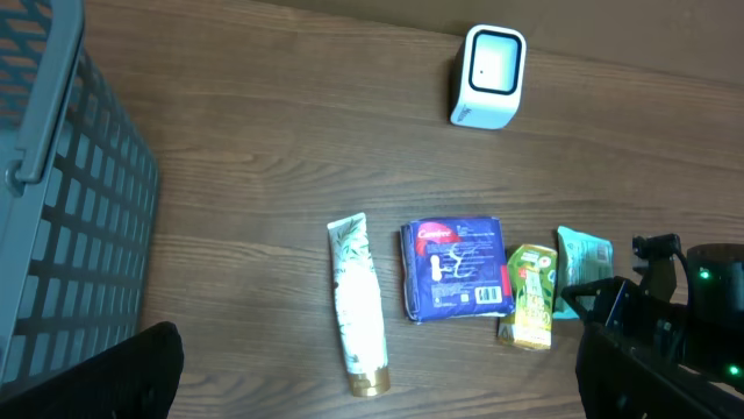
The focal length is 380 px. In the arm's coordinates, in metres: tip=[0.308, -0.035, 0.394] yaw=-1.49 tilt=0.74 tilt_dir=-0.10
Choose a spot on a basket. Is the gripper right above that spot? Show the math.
Basket: pixel (78, 187)
Spot straight below the gripper: (318, 320)
Error right in the picture ≈ -0.193 m
Error up in the picture ≈ 0.097 m
Picture right, in the arm's axes = (cos(yaw), sin(yaw)) = (cos(-1.49), sin(-1.49)) = (0.081, -0.997)
Picture up, in the arm's axes = (-sin(yaw), cos(yaw)) = (0.997, 0.081)
Move = error right × picture right + error up × picture up = -0.193 × (0.081, -0.997) + 0.097 × (0.997, 0.081) = (0.081, 0.200) m
Target = tip + move = (0.308, -0.035) + (0.081, 0.200) = (0.389, 0.165) m
Length of the move = √(0.081² + 0.200²) = 0.216 m
Lined up (within 0.02 m)? 0.216 ≥ 0.02, so no
